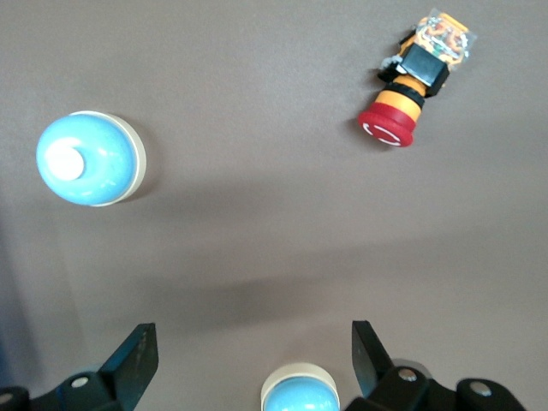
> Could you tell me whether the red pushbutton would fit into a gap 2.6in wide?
Yes.
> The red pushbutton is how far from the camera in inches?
That's 7.8in.
